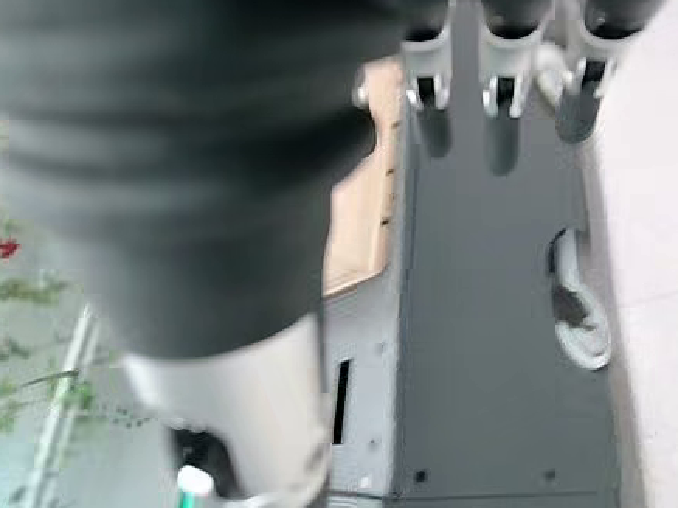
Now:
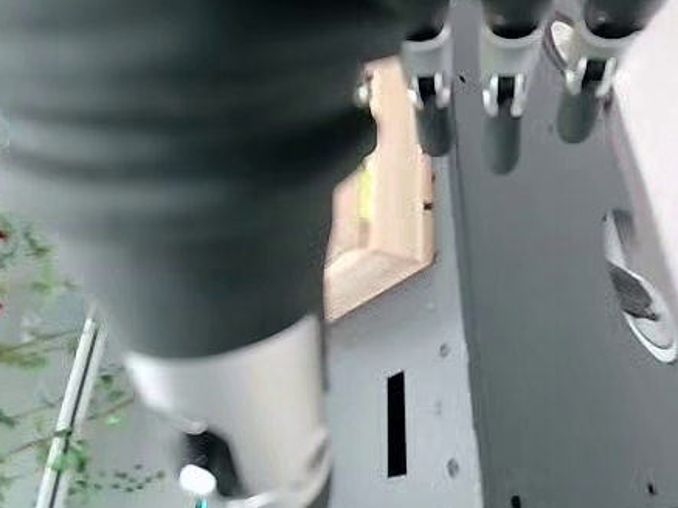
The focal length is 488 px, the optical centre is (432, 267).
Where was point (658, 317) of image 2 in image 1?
[595, 328]
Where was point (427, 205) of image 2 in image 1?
[384, 221]
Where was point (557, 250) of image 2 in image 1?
[503, 263]
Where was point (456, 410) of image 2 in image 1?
[383, 400]
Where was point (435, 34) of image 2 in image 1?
on the gripper
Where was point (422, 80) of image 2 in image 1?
on the gripper
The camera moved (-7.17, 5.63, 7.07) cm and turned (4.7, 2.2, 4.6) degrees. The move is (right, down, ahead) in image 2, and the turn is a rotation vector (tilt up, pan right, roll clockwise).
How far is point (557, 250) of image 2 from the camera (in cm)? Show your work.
Same point in image 1: (503, 263)
Lens distortion: small
Without the rotation = (503, 263) rotated by (-4.7, -2.2, -4.6) degrees = (485, 298)
Shift in x = 485 − 557 = -72 px
Pixels from centre = 485 − 432 = 53 px
Depth = (focal length × move right − pixels from centre × move ahead) ÷ shift = (488 × (-7.17) − 53 × 7.07) ÷ (-72) = (-3498.96 − 374.71) ÷ (-72) = -3873.67 ÷ (-72) = 53.8 cm
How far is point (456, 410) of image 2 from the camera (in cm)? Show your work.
Same point in image 1: (383, 400)
Lens distortion: small
Without the rotation = (383, 400) rotated by (-4.7, -2.2, -4.6) degrees = (375, 449)
Shift in x = 375 − 456 = -81 px
Pixels from centre = 375 − 432 = -57 px
Depth = (focal length × move right − pixels from centre × move ahead) ÷ shift = (488 × (-7.17) − (-57) × 7.07) ÷ (-81) = (-3498.96 − (-402.99)) ÷ (-81) = -3095.97 ÷ (-81) = 38.2 cm
